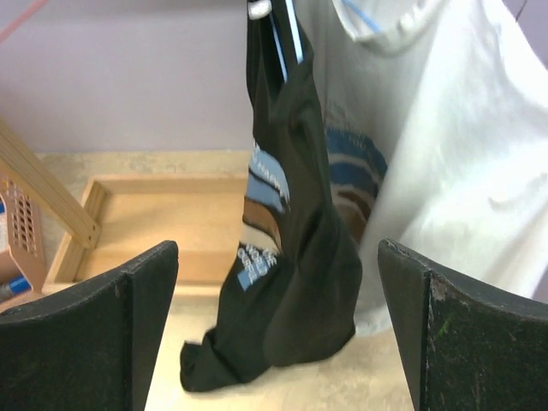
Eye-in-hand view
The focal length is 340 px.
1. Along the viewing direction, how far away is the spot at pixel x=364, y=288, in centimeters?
39.0
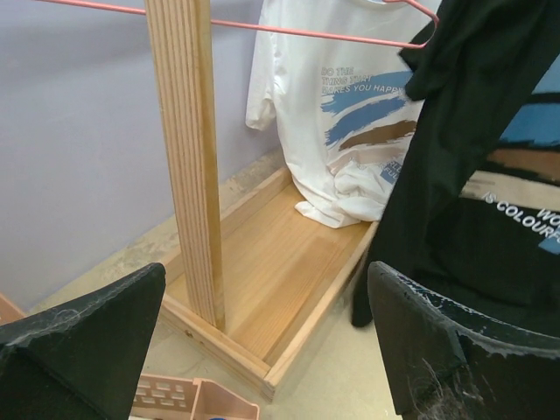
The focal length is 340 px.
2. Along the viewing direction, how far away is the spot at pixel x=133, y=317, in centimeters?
11.6
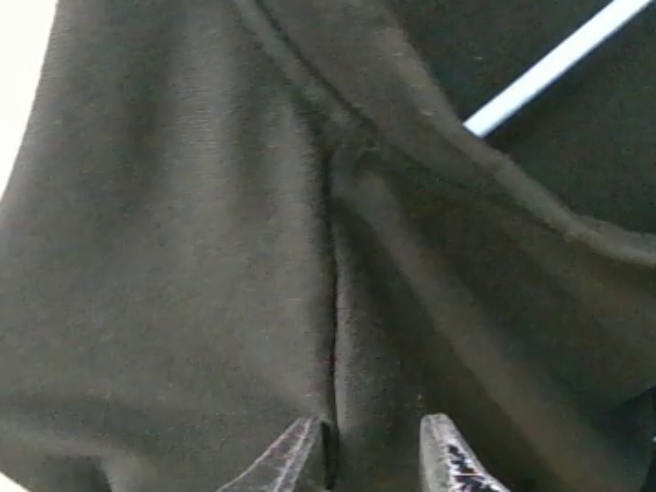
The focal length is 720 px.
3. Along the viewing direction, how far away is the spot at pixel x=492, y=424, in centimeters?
16.9
